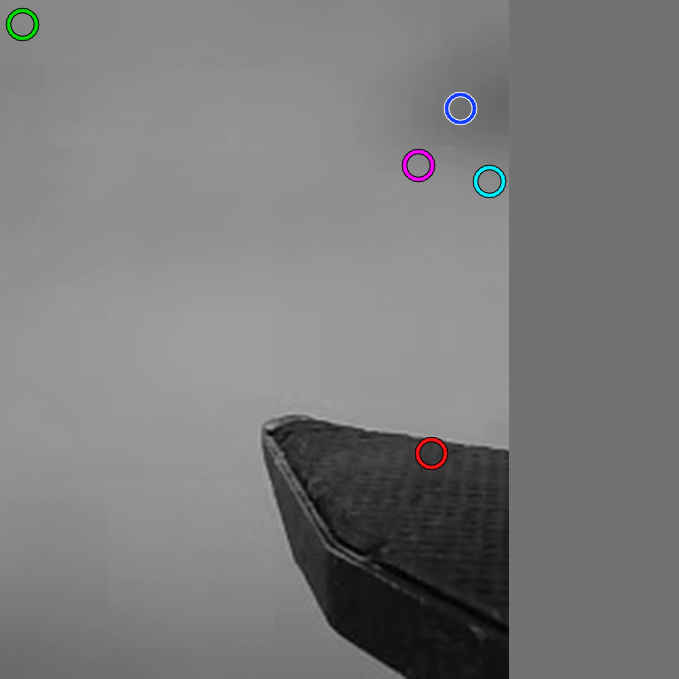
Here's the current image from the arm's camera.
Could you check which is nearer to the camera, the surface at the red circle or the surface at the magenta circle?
The surface at the red circle
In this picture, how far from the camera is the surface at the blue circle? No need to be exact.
About 191 millimetres
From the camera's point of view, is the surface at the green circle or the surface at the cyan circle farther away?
The surface at the green circle
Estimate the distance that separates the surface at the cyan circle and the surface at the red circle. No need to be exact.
About 104 millimetres
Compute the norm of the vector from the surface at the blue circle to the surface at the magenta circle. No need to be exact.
About 14 millimetres
